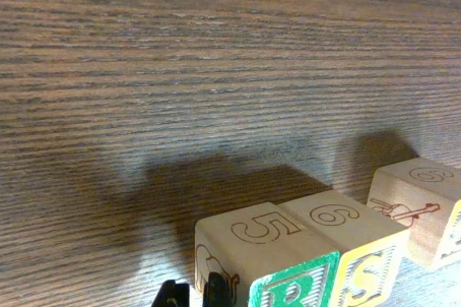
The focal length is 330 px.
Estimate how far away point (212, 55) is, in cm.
8.7
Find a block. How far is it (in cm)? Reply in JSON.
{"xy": [427, 194], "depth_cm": 11.8}
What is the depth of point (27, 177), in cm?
7.9
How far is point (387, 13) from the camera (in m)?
0.107
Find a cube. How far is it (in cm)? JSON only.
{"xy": [274, 259], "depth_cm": 8.6}
